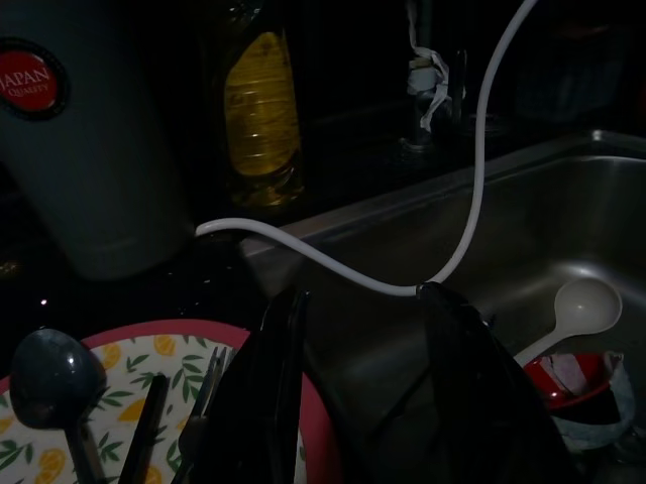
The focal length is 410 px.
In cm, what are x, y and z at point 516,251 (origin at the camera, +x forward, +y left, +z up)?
(55.4, -26.4, -1.3)

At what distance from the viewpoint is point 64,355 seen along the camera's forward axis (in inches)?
8.81

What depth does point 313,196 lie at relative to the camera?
1.404ft

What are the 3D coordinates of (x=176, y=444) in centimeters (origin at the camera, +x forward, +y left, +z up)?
(19.2, 7.1, -9.7)

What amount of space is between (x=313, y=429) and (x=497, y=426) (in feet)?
0.432

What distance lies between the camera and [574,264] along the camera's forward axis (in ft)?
1.905

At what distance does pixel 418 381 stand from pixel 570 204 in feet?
1.049

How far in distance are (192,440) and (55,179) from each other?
200 millimetres

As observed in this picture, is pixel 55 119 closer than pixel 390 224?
Yes

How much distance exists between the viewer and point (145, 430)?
19.3 centimetres

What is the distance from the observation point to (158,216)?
0.321m

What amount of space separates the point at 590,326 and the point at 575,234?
0.441ft

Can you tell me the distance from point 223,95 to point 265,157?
70 millimetres

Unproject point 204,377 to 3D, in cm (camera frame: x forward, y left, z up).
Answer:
(22.1, 6.6, -7.4)

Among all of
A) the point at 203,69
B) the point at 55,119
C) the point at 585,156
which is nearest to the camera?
the point at 55,119

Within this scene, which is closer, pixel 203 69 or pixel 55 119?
pixel 55 119

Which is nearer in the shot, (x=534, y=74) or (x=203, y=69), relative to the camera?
(x=203, y=69)

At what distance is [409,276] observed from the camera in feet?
1.608

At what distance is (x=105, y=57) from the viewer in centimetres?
26.0

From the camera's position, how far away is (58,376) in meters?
0.215

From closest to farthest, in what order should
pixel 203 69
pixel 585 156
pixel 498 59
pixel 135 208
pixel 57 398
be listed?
pixel 57 398 < pixel 135 208 < pixel 203 69 < pixel 498 59 < pixel 585 156

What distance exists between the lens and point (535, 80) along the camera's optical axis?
0.532 meters

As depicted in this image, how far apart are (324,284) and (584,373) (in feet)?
1.017
